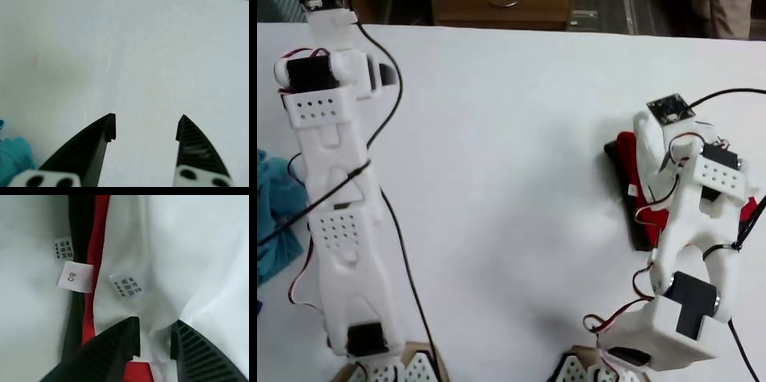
**At what distance from the camera does the black shirt at (76, 221) appear?**
I'd say 14.0 centimeters.

**I want to know how far the spot at pixel (78, 284) is from the black shirt at (76, 221).**
roughly 3.3 centimeters

**What's the range from the camera to the spot at pixel (39, 250)?**
Depth: 16.1 centimeters.

**Measure how far the spot at pixel (61, 345) and the spot at pixel (230, 377) are from each other.**
They're about 11.4 centimeters apart.

**Find the depth of the spot at pixel (78, 284).**
That's 13.2 centimeters.

